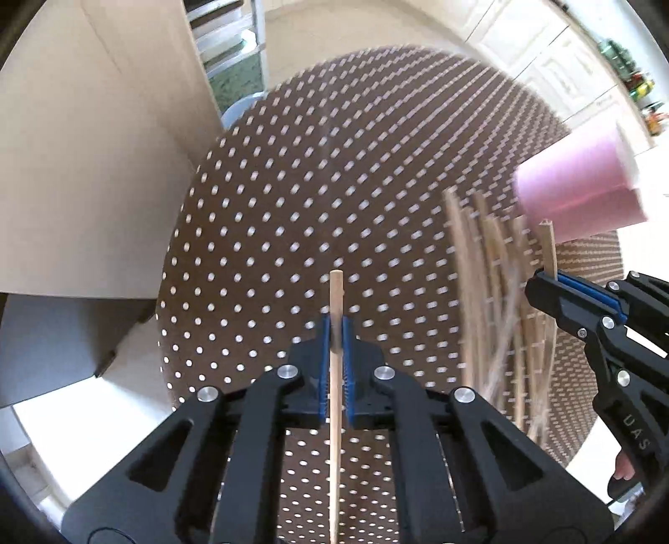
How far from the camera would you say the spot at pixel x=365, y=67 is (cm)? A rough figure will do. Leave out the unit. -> 15
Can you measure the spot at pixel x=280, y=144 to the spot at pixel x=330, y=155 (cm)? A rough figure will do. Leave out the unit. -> 3
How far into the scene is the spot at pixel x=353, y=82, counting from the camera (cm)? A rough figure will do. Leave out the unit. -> 15
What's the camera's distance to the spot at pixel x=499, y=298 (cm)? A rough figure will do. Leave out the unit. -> 14
